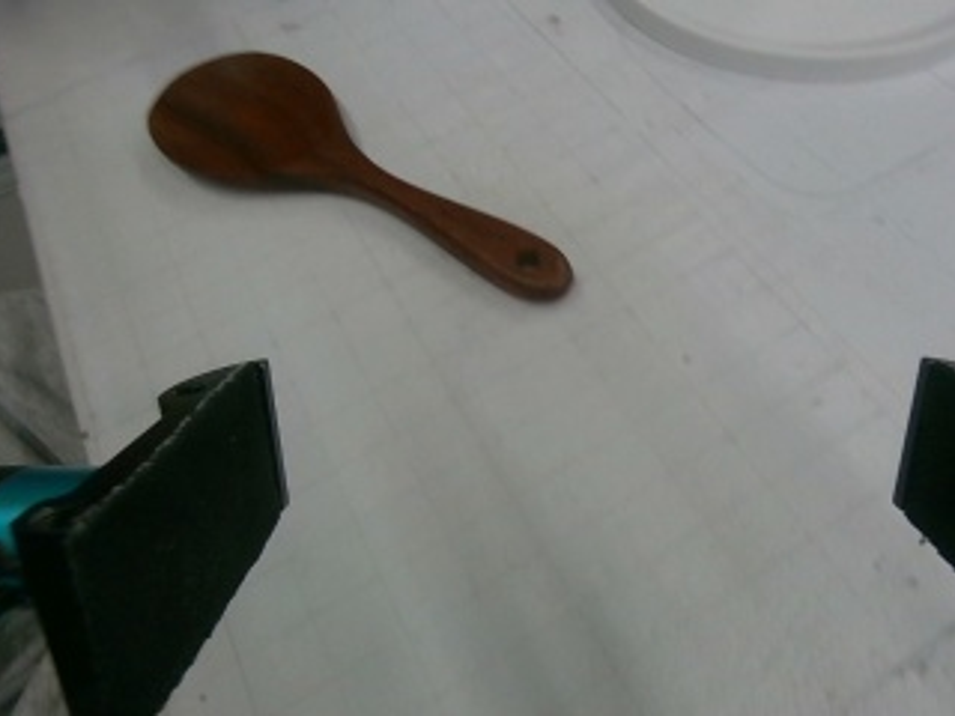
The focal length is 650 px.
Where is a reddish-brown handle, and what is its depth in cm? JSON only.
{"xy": [511, 258], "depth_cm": 23.8}
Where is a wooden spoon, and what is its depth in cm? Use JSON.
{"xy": [249, 129], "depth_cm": 28.1}
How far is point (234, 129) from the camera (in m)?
0.282
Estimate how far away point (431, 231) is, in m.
0.252
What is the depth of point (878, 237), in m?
0.244
